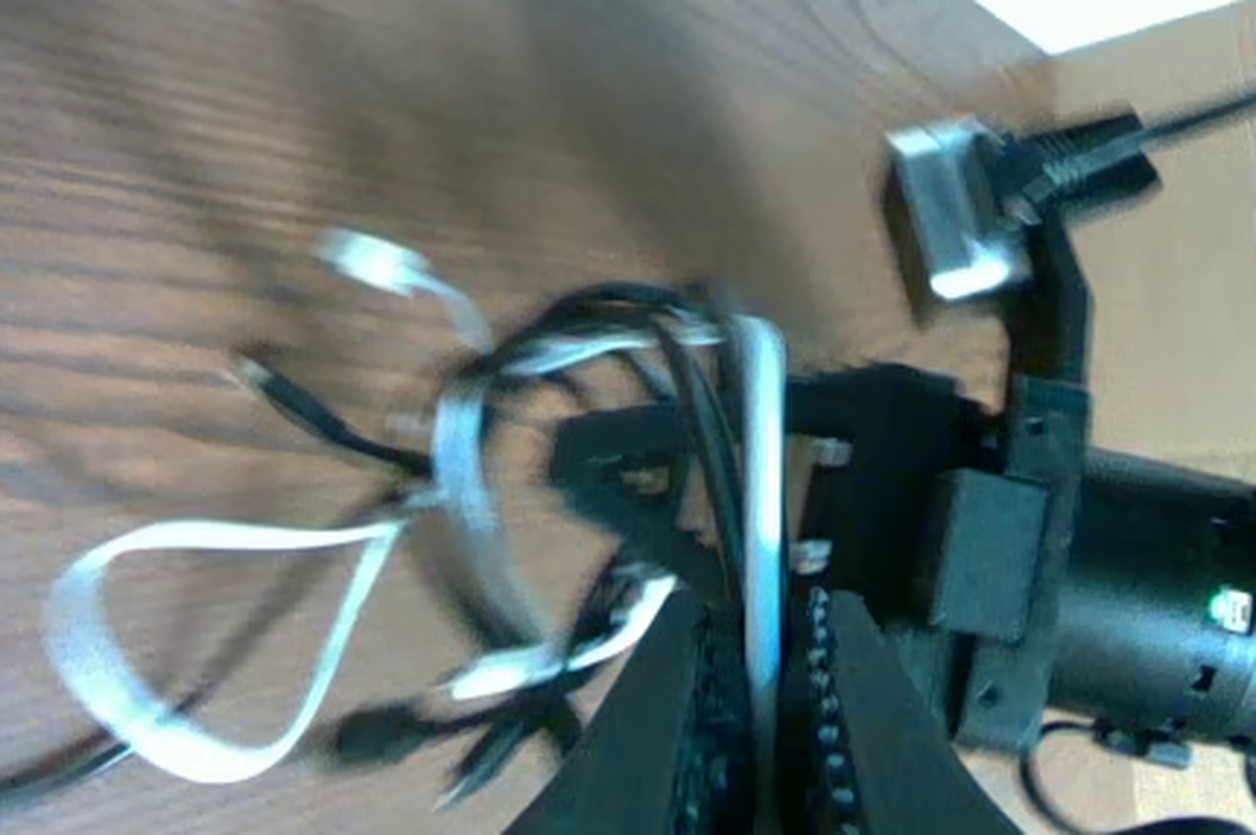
Q: Width of the white strip seen at (141, 719) please.
(A) 2 cm
(B) 3 cm
(C) 5 cm
(D) 8 cm
A: D
